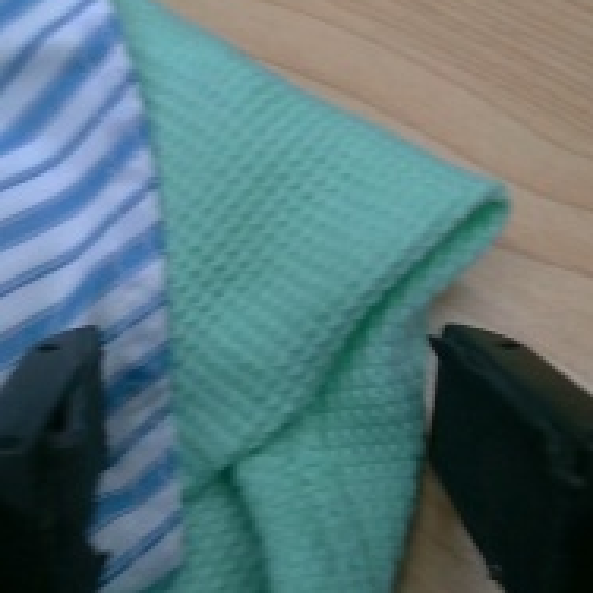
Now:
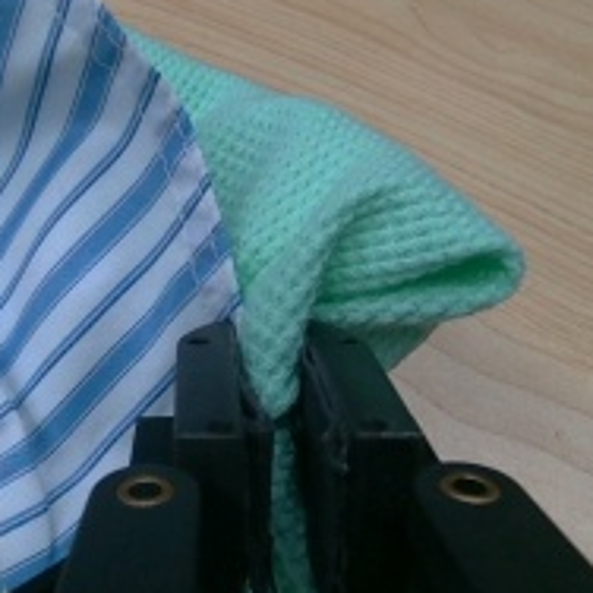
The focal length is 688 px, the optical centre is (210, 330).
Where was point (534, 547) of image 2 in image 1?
on the gripper
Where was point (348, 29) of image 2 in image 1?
out of view
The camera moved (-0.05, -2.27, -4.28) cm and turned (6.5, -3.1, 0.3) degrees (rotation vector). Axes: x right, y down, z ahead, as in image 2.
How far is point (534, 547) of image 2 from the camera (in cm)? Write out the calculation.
Match in image 1: it moves with the camera, so can't triangulate
Estimated depth ≈ 6.0 cm
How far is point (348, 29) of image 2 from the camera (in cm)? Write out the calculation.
Match in image 1: out of view, so can't triangulate
Estimated depth ≈ 24.1 cm
